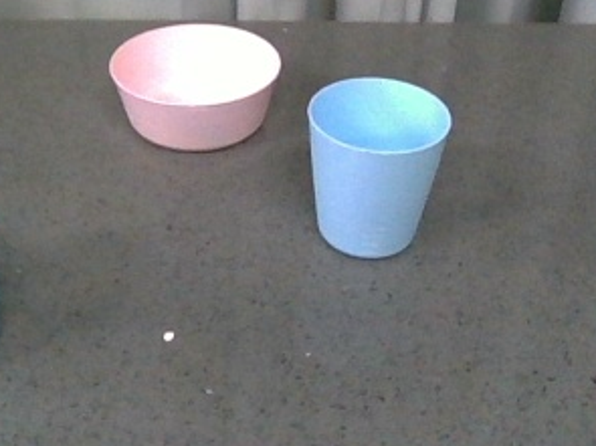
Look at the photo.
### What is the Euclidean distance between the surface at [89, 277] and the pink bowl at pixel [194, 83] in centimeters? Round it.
22 cm

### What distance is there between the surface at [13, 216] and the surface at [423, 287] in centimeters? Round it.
25 cm

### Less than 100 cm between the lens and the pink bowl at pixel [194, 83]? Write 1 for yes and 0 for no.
1

